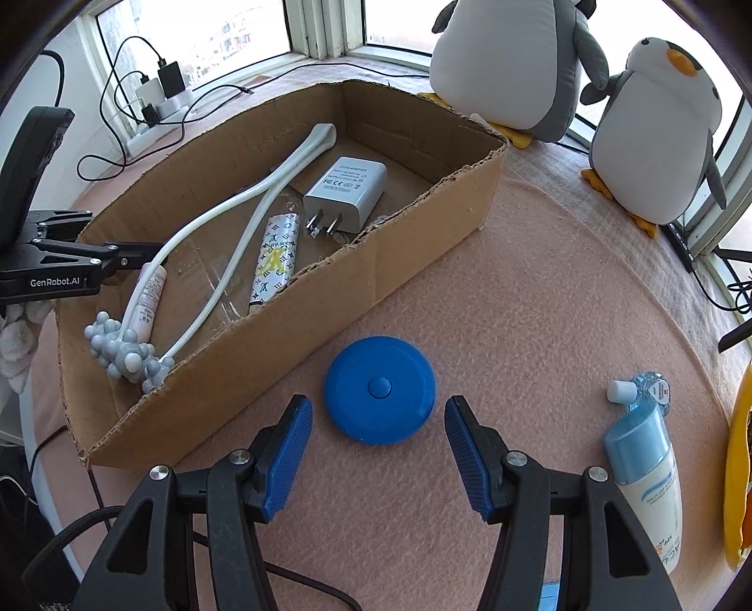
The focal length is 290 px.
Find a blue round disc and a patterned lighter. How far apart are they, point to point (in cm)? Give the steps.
Blue round disc: at (379, 387), depth ~ 12.4 cm
Patterned lighter: at (275, 268), depth ~ 14.8 cm
Offset in the image plane ~ 8.0 cm
Depth offset = 14.8 - 12.4 = 2.4 cm
Distance = sqrt(offset in the image plane**2 + depth offset**2) = sqrt(8.0**2 + 2.4**2) = 8.4 cm
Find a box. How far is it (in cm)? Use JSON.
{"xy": [442, 160], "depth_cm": 16.8}
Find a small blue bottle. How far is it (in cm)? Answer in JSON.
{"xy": [620, 391], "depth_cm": 11.8}
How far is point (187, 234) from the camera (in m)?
0.113
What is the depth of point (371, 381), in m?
0.125
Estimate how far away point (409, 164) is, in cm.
19.3
